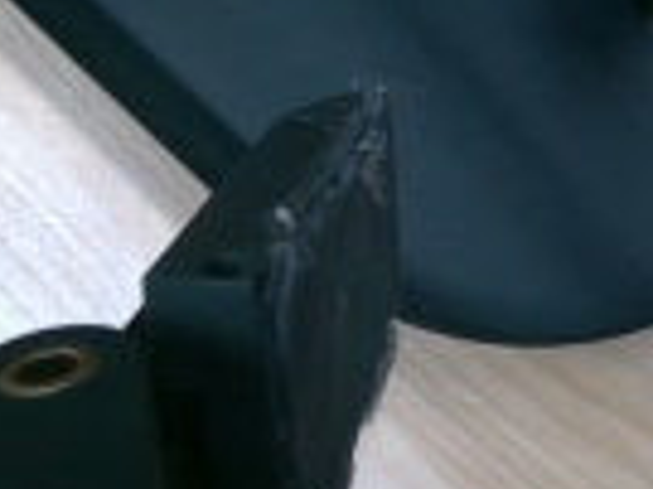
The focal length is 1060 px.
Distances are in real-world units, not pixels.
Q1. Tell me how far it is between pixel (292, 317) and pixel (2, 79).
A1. About 20.4 cm.

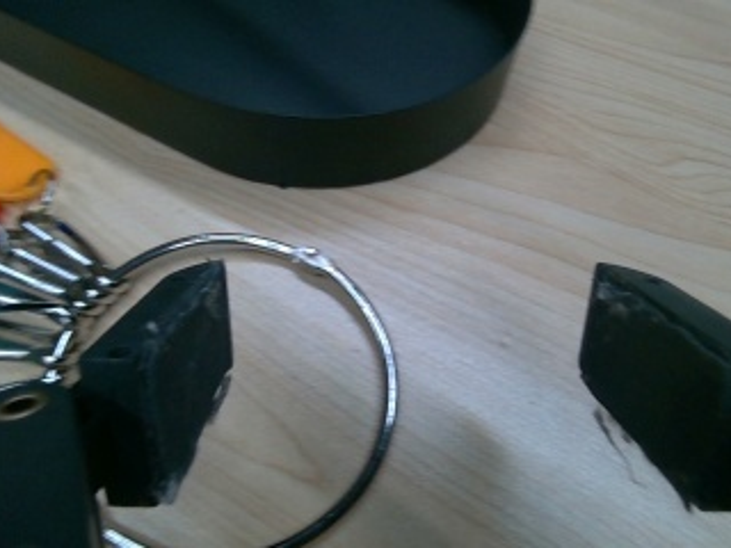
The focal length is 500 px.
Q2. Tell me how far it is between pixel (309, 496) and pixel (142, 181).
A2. About 11.1 cm.

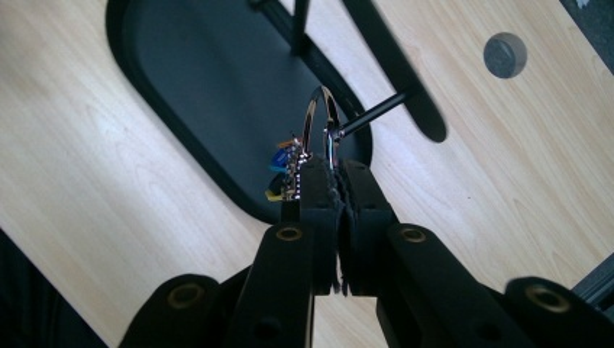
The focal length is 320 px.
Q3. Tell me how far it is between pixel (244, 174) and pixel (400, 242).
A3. About 26.9 cm.

